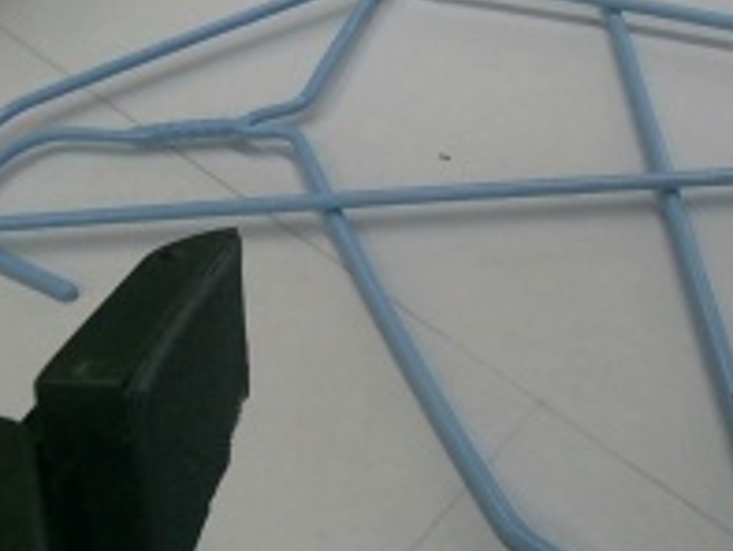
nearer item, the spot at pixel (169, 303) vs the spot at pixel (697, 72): spot at pixel (169, 303)
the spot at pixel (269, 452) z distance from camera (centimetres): 18.1
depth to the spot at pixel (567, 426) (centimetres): 17.0
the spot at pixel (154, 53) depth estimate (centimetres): 27.2
